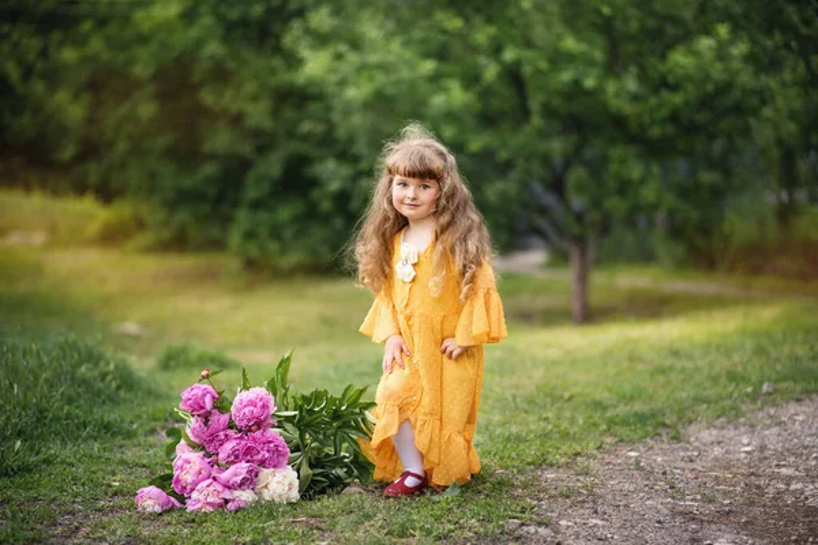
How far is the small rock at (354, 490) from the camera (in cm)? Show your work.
Edges: (340, 492), (366, 492)
True span ≈ 12.8 cm
Apparent span = 366 - 340 = 26 px
Focal length ≈ 840 px
Depth = focal length · true span / apparent span = 840 · 12.8 / 26 = 413.5 cm
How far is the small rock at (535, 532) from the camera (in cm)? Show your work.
Edges: (521, 530), (553, 533)
True span ≈ 14.1 cm
Apparent span = √((553 - 521)² + (533 - 530)²) = 32 px
Depth = focal length · true span / apparent span = 840 · 14.1 / 32 = 370.1 cm
